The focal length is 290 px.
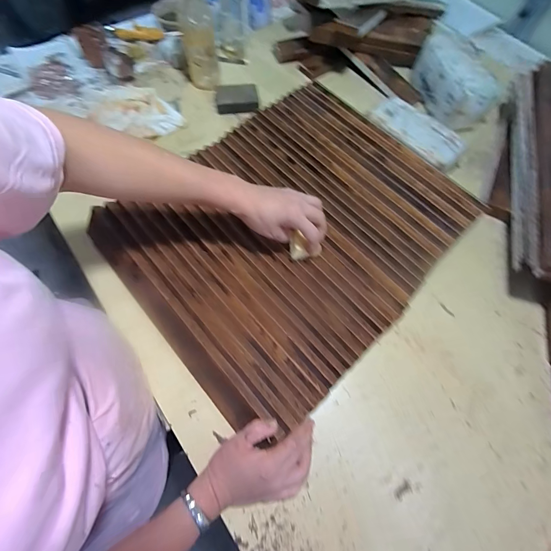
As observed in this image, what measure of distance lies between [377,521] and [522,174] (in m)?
0.668

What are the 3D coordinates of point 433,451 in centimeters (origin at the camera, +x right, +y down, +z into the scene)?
(22.8, 25.4, 41.6)

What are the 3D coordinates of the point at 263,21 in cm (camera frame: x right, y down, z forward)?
(-3.5, -74.6, 84.7)

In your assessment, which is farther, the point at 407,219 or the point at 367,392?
the point at 407,219

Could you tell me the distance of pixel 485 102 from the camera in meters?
0.626

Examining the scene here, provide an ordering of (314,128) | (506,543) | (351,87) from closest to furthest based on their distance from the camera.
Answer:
(506,543) → (314,128) → (351,87)

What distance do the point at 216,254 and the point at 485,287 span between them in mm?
482

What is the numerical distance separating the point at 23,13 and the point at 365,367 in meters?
1.497

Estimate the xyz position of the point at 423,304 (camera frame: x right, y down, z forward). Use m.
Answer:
(0.257, 0.050, 0.500)

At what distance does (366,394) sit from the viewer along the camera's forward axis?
0.445 m

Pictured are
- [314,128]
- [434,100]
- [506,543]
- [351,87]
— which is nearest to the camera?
[506,543]

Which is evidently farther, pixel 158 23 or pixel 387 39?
pixel 158 23

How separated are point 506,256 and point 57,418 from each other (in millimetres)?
722

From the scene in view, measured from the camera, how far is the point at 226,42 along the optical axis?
78.4 centimetres

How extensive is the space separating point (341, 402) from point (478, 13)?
47.65 inches

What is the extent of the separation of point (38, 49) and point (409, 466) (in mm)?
1235

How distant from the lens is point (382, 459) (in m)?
0.405

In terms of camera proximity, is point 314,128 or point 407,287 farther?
point 314,128

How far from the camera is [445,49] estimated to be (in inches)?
25.61

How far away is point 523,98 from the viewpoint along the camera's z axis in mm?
607

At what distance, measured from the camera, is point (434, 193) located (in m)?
0.545

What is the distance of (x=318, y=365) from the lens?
0.403 meters

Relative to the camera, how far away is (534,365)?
0.483 meters
